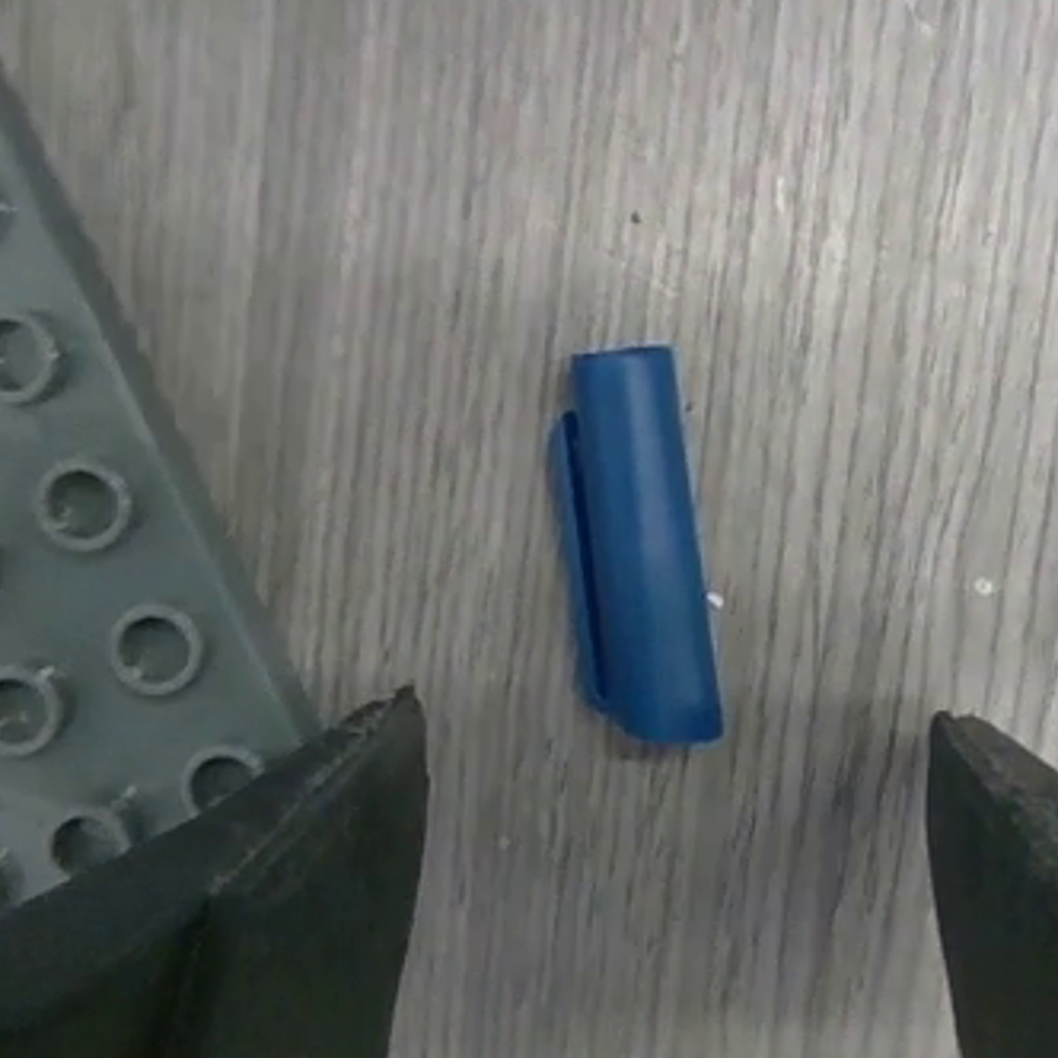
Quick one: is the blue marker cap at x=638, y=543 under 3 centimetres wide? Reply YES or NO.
YES.
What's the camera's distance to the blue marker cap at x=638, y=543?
14.5 centimetres.
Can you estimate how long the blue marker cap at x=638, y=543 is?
4.2 centimetres.
